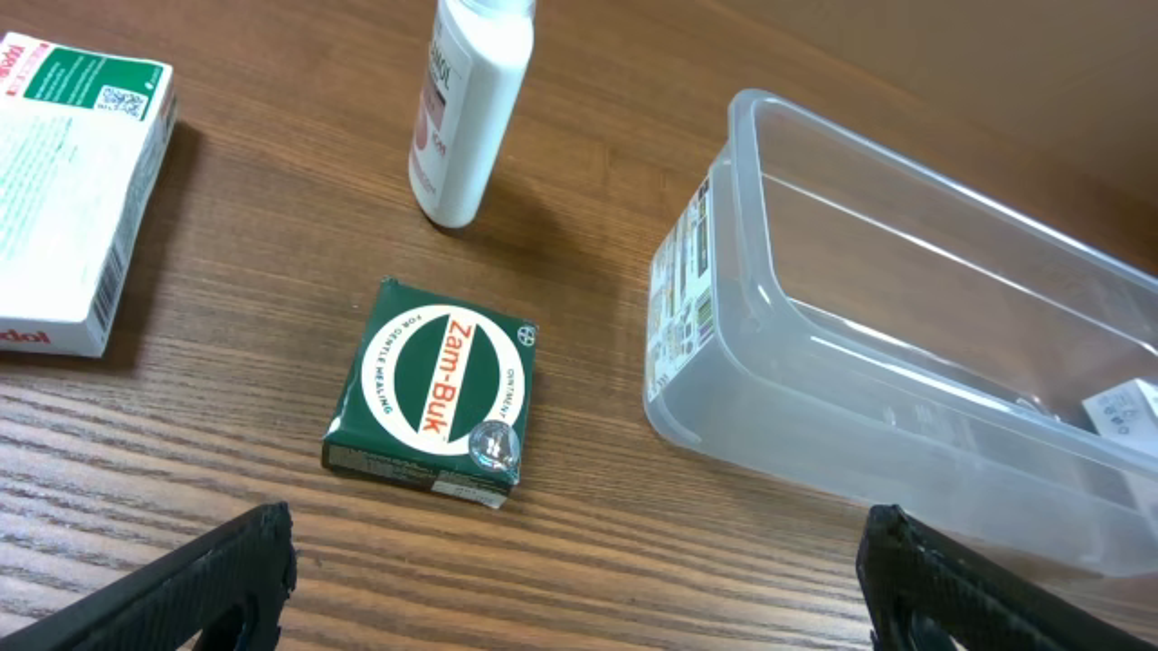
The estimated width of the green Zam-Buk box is six centimetres.
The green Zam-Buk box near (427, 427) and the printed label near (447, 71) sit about thirteen centimetres from each other.
